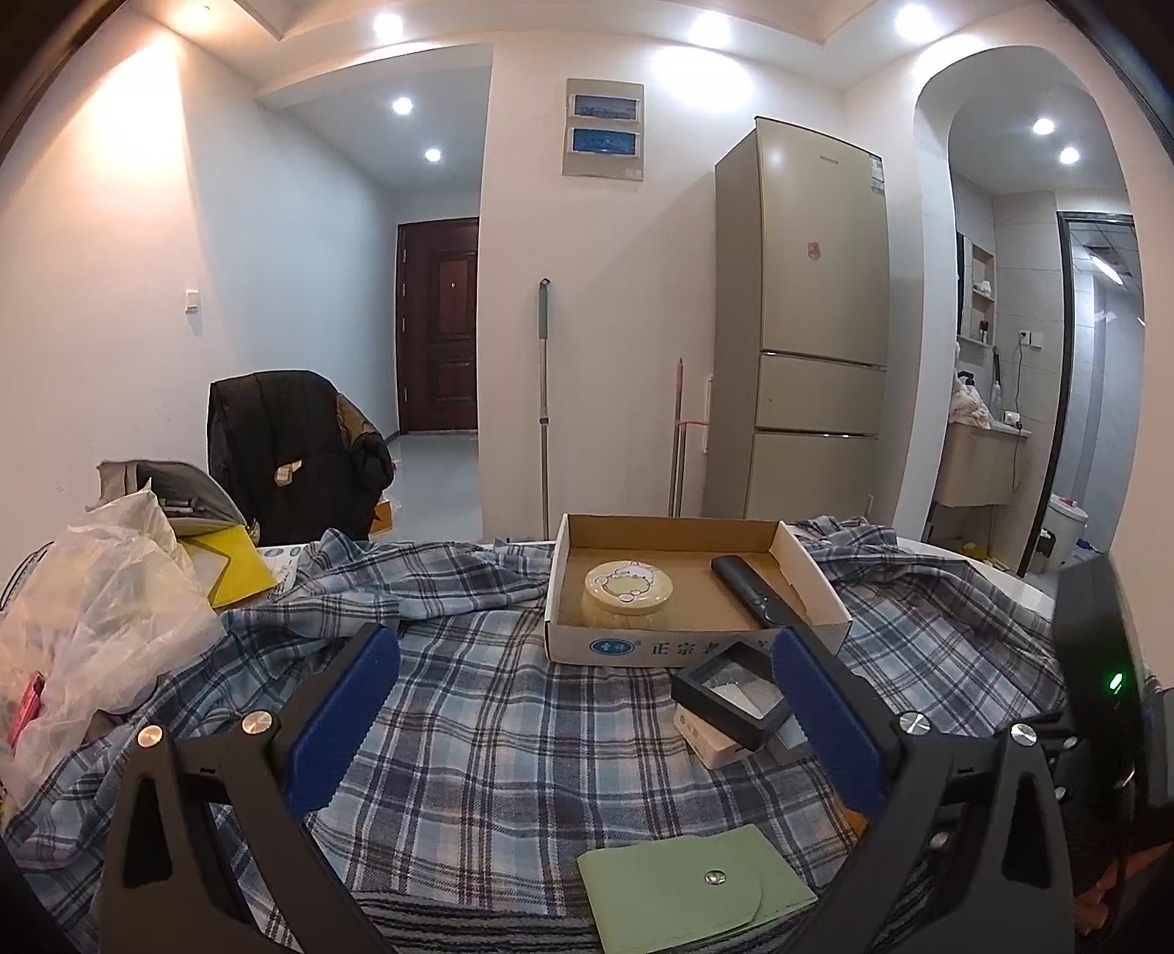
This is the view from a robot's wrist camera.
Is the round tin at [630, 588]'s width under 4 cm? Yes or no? no
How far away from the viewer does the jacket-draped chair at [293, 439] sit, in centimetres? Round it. Roughly 121 cm from the viewpoint.
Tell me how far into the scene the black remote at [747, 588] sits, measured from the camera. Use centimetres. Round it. Maybe 40 cm.
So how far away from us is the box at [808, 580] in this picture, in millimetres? Its depth is about 383 mm.
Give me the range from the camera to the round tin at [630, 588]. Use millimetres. I'd say 337 mm.
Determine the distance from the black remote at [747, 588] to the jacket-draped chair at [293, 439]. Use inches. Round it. I get 55 in.
